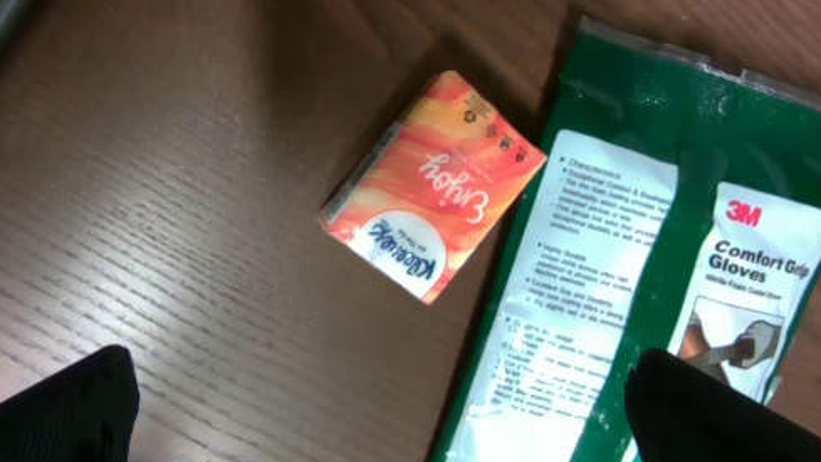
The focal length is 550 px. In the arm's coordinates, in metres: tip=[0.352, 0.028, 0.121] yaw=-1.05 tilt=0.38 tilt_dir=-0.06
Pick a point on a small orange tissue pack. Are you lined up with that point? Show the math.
Small orange tissue pack: pixel (427, 194)
Spot straight below the gripper: (305, 221)
Gap right in the picture ≈ 0.043 m
Gap up in the picture ≈ 0.015 m
Picture right, in the arm's axes = (cos(yaw), sin(yaw)) = (cos(-1.05), sin(-1.05)) = (0.498, -0.867)
Picture up, in the arm's axes = (-sin(yaw), cos(yaw)) = (0.867, 0.498)
Move = gap right × picture right + gap up × picture up = 0.043 × (0.498, -0.867) + 0.015 × (0.867, 0.498) = (0.034, -0.030) m
Target = tip + move = (0.352, 0.028) + (0.034, -0.030) = (0.386, -0.002) m
Length of the move = √(0.034² + (-0.030)²) = 0.045 m
Lined up (within 0.02 m)? 0.045 ≥ 0.02, so no
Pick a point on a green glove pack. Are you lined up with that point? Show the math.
Green glove pack: pixel (677, 227)
Spot straight below the gripper: (305, 221)
Gap right in the picture ≈ 0.146 m
Gap up in the picture ≈ 0.000 m
Picture right, in the arm's axes = (cos(yaw), sin(yaw)) = (cos(-1.05), sin(-1.05)) = (0.498, -0.867)
Picture up, in the arm's axes = (-sin(yaw), cos(yaw)) = (0.867, 0.498)
Move = gap right × picture right + gap up × picture up = 0.146 × (0.498, -0.867) + 0.000 × (0.867, 0.498) = (0.073, -0.127) m
Target = tip + move = (0.352, 0.028) + (0.073, -0.127) = (0.425, -0.099) m
Length of the move = √(0.073² + (-0.127)²) = 0.146 m
Lined up (within 0.02 m)? 0.146 ≥ 0.02, so no
